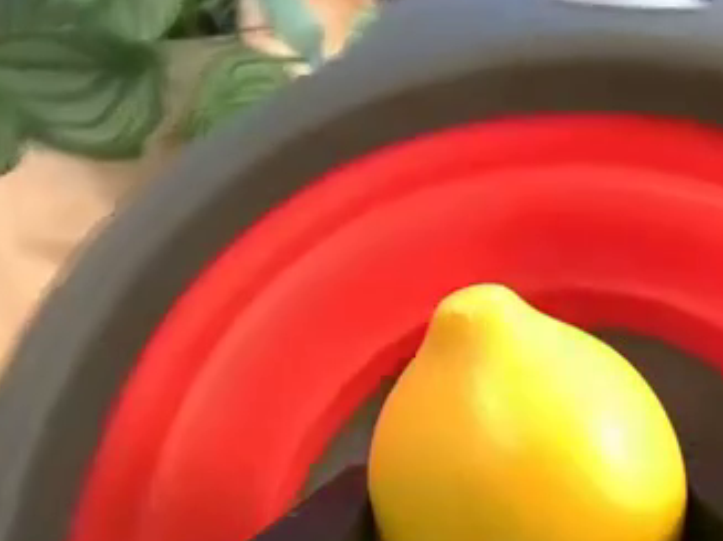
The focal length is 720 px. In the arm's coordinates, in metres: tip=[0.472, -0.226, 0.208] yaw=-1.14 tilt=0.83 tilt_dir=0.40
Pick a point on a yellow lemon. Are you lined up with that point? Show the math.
Yellow lemon: at (527, 473)
Going straight down, the gripper lands at: (534, 487)
Gap right in the picture ≈ -0.004 m
Gap up in the picture ≈ -0.007 m
Picture right, in the arm's axes = (cos(yaw), sin(yaw)) = (cos(-1.14), sin(-1.14)) = (0.418, -0.909)
Picture up, in the arm's axes = (-sin(yaw), cos(yaw)) = (0.909, 0.418)
Move = gap right × picture right + gap up × picture up = -0.004 × (0.418, -0.909) + (-0.007) × (0.909, 0.418) = (-0.008, 0.001) m
Goal = tip + move = (0.472, -0.226) + (-0.008, 0.001) = (0.464, -0.225) m
Length of the move = √((-0.008)² + 0.001²) = 0.008 m
Lined up (within 0.02 m)? 0.008 < 0.02, so yes
